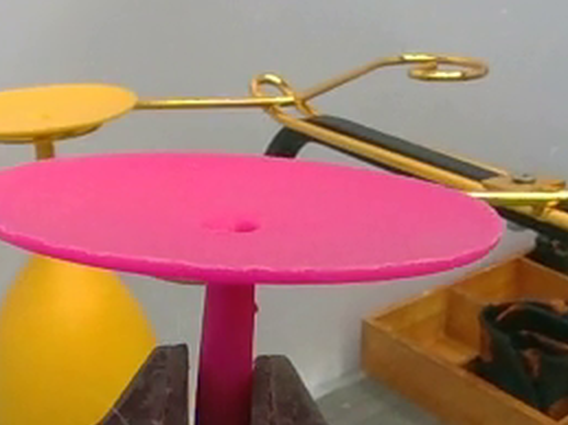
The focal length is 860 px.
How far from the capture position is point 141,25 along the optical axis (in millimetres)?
491

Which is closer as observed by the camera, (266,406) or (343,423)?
(266,406)

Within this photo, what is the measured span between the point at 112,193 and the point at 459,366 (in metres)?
0.492

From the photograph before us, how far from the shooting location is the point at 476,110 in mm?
699

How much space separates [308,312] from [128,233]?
21.08 inches

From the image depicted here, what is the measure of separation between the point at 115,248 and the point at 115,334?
0.816 ft

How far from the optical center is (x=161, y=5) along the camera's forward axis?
0.496 meters

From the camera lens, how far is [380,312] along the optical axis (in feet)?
2.181

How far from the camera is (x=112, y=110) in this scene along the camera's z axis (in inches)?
12.59

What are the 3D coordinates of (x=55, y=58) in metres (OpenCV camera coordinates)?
(-0.124, -0.083, 0.464)

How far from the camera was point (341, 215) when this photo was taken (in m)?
0.128

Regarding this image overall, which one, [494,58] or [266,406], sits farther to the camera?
[494,58]

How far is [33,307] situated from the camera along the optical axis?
33.8 cm

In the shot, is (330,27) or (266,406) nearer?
(266,406)

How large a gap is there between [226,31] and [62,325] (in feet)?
0.830

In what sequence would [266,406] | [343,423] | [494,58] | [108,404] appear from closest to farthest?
[266,406] → [108,404] → [343,423] → [494,58]

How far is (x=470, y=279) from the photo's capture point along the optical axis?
717mm

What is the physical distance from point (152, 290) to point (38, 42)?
0.578ft

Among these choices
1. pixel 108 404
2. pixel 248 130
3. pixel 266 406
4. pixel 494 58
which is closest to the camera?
pixel 266 406

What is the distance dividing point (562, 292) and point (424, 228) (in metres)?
0.628

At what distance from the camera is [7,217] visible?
0.120 m

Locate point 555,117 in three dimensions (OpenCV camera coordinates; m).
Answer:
(0.235, -0.082, 0.770)

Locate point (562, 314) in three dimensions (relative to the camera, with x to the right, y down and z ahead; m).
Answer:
(0.187, 0.069, 0.587)
